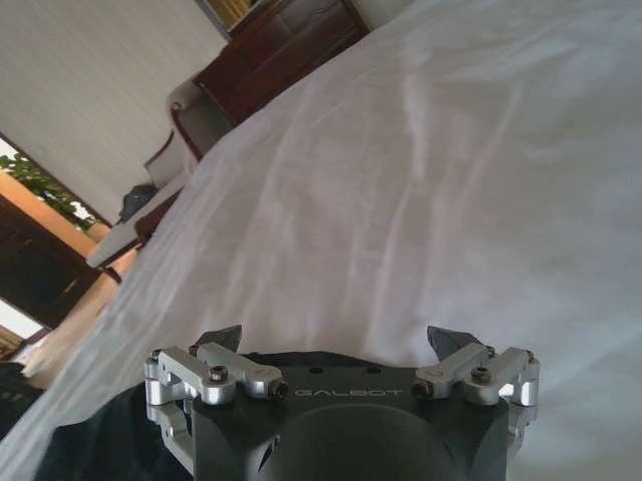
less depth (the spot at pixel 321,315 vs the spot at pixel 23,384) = the spot at pixel 321,315
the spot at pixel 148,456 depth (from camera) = 32.4 centimeters
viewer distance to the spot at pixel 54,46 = 311.4 centimeters
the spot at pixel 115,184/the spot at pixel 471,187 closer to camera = the spot at pixel 471,187
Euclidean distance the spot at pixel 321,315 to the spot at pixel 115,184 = 409.2 centimeters
